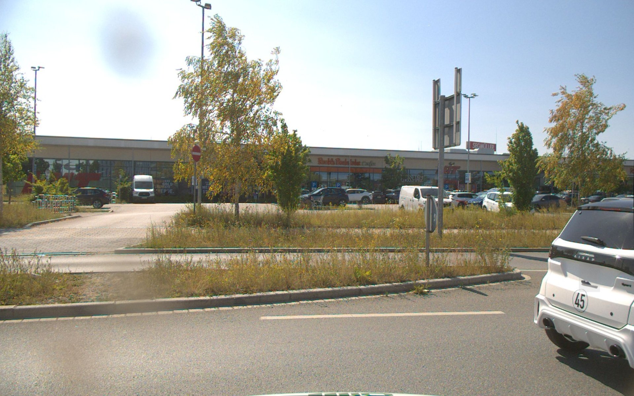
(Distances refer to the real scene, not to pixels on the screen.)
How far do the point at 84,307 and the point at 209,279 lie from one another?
63.9 inches

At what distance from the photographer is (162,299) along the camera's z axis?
6437mm

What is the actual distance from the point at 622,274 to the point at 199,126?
18368 millimetres

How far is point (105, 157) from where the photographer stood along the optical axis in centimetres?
6196

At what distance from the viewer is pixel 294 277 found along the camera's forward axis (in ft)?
24.9

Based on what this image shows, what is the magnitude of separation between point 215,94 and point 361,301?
15343 mm

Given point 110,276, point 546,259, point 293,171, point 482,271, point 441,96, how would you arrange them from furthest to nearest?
point 293,171
point 441,96
point 482,271
point 110,276
point 546,259

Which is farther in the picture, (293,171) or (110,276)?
(293,171)

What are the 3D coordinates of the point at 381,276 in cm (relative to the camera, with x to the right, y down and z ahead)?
(91, 119, 814)

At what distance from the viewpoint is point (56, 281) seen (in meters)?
7.13

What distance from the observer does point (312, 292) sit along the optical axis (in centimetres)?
716

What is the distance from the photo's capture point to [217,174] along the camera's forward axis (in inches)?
811

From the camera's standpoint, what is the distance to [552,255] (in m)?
4.20

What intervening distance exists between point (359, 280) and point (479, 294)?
1.74m

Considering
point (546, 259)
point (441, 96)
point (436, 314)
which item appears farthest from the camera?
point (441, 96)

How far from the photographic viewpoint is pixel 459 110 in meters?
14.9

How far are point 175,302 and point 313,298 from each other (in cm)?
177

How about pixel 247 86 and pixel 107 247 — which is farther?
pixel 247 86

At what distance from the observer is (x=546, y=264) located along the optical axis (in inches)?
168

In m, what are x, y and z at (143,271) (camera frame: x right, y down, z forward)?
(-2.87, 1.17, 8.56)

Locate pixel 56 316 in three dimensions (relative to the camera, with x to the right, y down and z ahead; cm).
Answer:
(-297, 130, 597)

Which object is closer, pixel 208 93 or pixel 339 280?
pixel 339 280

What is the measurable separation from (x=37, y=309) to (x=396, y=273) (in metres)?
4.87
